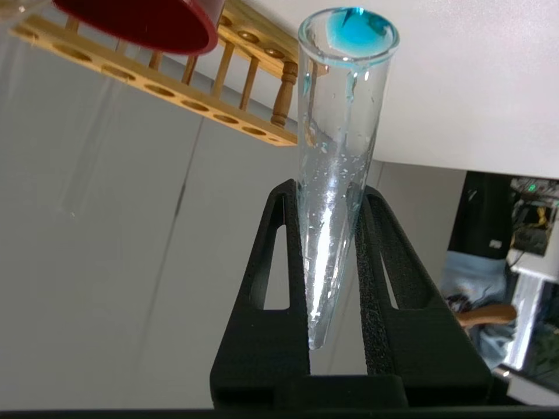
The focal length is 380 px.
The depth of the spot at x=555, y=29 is 21.5 centimetres.
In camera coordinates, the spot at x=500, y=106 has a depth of 34.3 centimetres.
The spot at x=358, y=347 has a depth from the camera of 82.9 centimetres.
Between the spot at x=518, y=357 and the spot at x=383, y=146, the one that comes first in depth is the spot at x=383, y=146.
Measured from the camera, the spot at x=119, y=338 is 52.3 centimetres away.
